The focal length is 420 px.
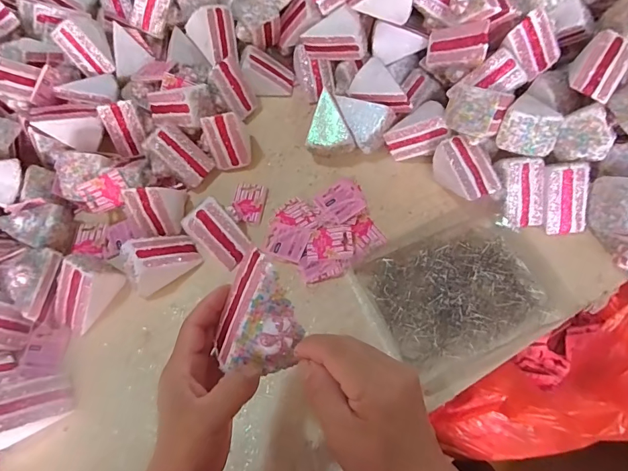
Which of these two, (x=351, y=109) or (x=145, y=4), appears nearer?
(x=351, y=109)

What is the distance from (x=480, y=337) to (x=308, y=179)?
0.320 m

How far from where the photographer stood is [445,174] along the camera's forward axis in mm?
576

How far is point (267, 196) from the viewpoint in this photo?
621 millimetres

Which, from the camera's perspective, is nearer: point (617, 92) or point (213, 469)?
point (213, 469)

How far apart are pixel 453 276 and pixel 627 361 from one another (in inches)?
12.68

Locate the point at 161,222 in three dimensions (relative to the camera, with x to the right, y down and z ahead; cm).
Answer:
(-20.4, -1.7, 55.9)

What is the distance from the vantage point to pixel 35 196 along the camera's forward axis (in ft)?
1.859

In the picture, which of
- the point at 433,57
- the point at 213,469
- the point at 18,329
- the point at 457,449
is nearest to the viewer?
the point at 213,469

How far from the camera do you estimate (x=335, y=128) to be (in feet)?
1.956

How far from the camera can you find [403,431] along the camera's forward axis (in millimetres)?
229

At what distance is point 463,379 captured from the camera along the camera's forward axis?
1.598 ft

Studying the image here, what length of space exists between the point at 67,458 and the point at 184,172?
1.249ft

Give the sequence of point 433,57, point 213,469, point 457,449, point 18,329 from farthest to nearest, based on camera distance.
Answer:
point 457,449, point 433,57, point 18,329, point 213,469

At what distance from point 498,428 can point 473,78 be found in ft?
1.660

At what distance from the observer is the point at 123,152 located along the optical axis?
0.638 meters

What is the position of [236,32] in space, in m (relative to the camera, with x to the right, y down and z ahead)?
(-0.125, -0.327, 0.674)

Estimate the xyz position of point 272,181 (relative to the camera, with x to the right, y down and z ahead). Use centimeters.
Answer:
(-6.3, -8.2, 63.5)

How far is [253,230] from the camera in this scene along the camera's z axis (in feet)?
1.947

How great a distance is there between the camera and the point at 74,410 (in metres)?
0.500

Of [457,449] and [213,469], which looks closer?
[213,469]

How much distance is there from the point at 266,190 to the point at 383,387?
1.413 ft

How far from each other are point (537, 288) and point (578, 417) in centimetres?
16.8
